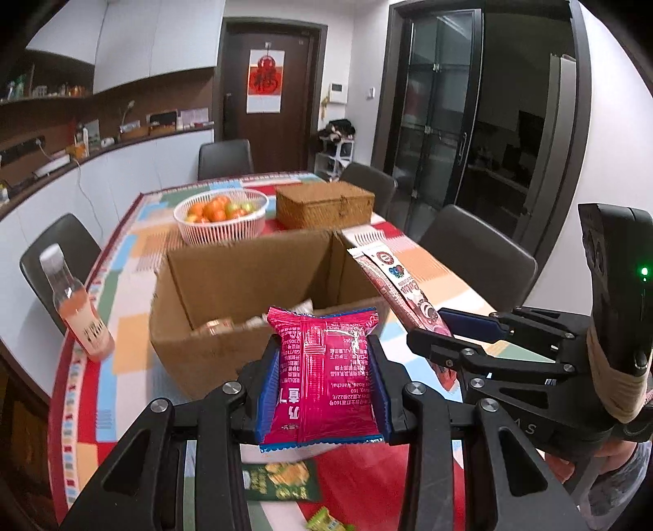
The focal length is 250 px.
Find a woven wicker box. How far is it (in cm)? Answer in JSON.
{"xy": [311, 205], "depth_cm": 59.1}
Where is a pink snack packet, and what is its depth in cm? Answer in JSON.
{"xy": [325, 402], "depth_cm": 9.3}
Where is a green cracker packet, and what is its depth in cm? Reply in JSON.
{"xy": [280, 482], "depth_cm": 19.6}
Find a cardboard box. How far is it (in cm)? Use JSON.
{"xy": [236, 281], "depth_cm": 33.0}
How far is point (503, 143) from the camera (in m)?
1.68
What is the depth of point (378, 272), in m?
0.17
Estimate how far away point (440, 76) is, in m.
1.15
